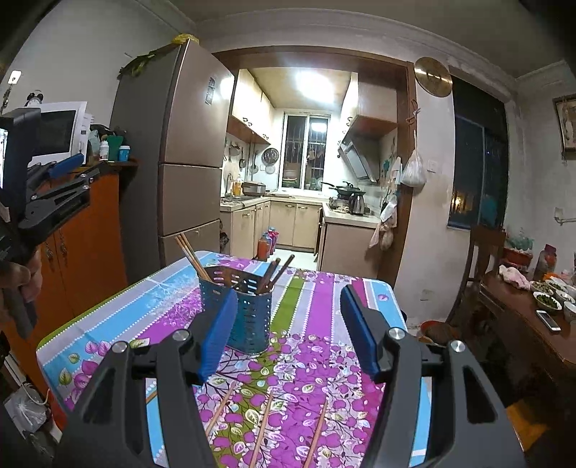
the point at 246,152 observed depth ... 11 ft.
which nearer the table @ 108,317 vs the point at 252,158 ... The table @ 108,317.
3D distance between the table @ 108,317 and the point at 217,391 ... 1 ft.
